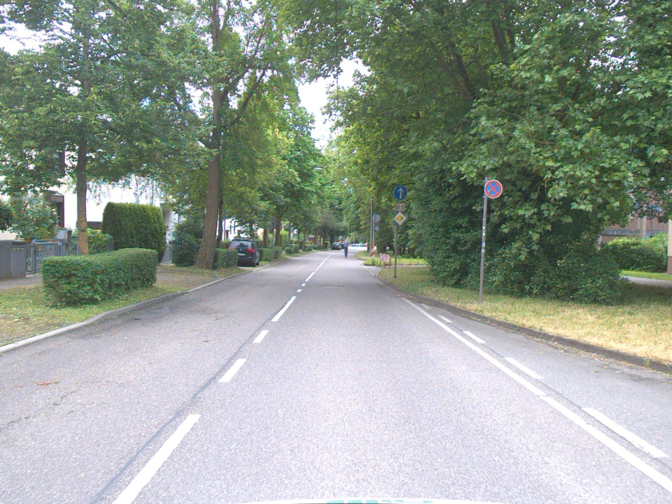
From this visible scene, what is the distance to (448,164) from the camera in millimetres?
21811

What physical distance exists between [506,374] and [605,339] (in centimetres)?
300

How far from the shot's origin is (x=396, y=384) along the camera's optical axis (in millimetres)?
7572

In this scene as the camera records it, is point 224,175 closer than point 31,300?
No

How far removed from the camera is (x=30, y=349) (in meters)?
10.00

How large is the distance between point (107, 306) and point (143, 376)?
7695mm

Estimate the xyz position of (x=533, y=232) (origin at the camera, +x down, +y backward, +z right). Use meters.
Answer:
(-0.46, -16.32, 4.78)

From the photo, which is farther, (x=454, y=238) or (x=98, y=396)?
(x=454, y=238)

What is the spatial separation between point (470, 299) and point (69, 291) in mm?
9845

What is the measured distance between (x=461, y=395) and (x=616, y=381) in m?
2.20

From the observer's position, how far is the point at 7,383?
25.2ft

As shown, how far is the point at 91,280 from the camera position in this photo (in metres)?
14.4

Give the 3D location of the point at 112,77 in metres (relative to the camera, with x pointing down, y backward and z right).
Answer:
(-3.84, -15.71, -5.17)

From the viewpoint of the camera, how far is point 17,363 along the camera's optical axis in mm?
8850

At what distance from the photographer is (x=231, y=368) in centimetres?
865

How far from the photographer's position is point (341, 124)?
27382 mm

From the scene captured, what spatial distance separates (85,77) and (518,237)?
11.5 m

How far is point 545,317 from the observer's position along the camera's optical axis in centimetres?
1358

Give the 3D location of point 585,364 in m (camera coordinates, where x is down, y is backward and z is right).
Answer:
(1.45, -9.10, 3.36)

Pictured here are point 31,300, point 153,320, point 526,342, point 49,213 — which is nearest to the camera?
point 526,342

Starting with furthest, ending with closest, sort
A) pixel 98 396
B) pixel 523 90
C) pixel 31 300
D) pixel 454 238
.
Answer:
pixel 454 238 → pixel 523 90 → pixel 31 300 → pixel 98 396

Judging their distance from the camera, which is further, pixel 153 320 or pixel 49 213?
pixel 49 213

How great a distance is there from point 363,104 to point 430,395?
21437 millimetres
